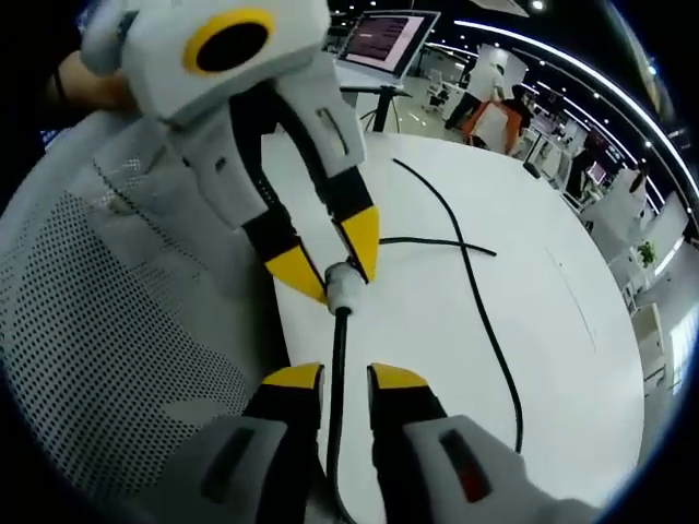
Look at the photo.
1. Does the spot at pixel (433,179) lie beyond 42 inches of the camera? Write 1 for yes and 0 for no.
0
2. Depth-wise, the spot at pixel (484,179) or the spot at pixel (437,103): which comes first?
The spot at pixel (484,179).
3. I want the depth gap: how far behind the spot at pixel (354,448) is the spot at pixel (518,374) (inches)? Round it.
About 2 inches.
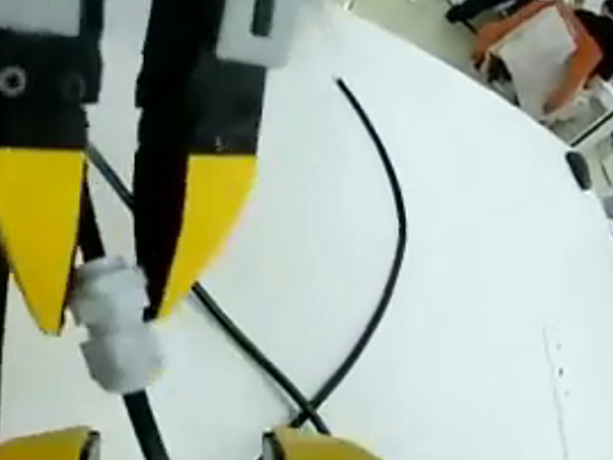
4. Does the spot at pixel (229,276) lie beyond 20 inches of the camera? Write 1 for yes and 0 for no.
0
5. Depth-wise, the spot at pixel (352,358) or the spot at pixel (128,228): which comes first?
The spot at pixel (128,228).
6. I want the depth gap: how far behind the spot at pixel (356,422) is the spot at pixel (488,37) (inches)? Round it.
About 100 inches.
